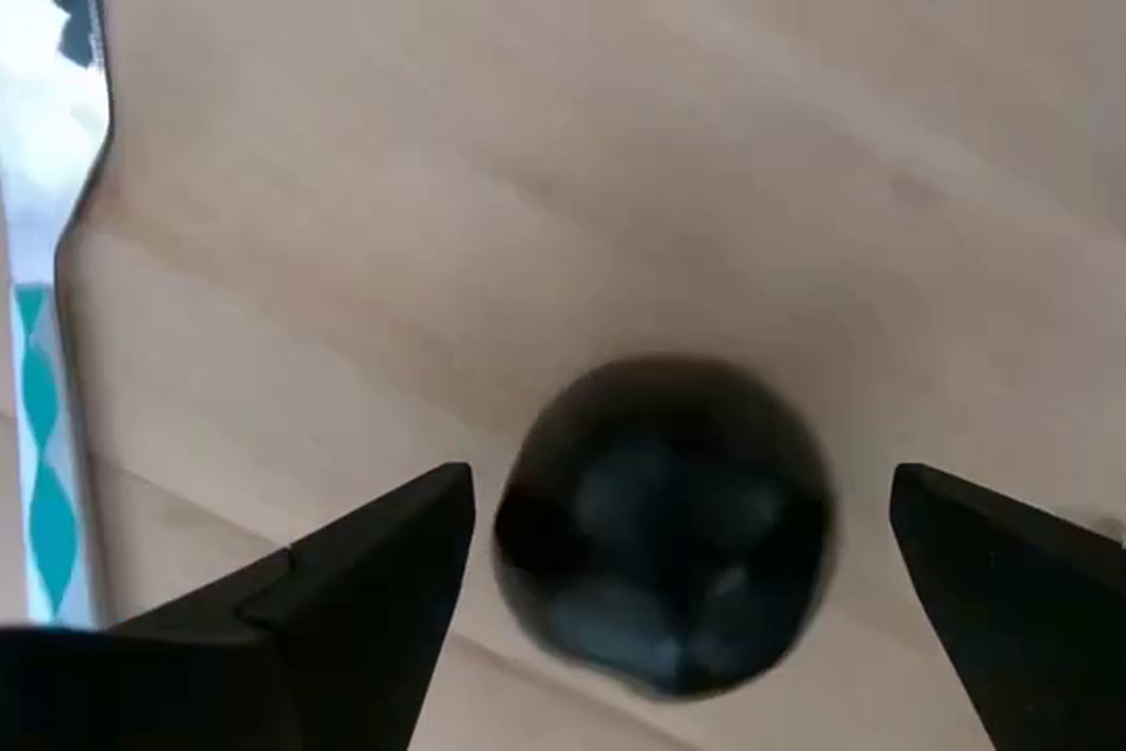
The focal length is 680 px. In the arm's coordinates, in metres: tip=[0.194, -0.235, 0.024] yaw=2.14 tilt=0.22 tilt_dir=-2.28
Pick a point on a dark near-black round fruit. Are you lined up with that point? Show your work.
Dark near-black round fruit: at (666, 518)
Where the gripper would land: (689, 499)
Error right in the image ≈ -0.003 m
Error up in the image ≈ 0.002 m
Image right, in the arm's axes = (cos(yaw), sin(yaw)) = (cos(2.14), sin(2.14)) = (-0.539, 0.842)
Image up, in the arm's axes = (-sin(yaw), cos(yaw)) = (-0.842, -0.539)
Move = error right × image right + error up × image up = -0.003 × (-0.539, 0.842) + 0.002 × (-0.842, -0.539) = (0.000, -0.004) m
Goal = tip + move = (0.194, -0.235) + (0.000, -0.004) = (0.194, -0.239) m
Length of the move = √(0.000² + (-0.004)²) = 0.004 m
Lined up (within 0.02 m)? 0.004 < 0.02, so yes
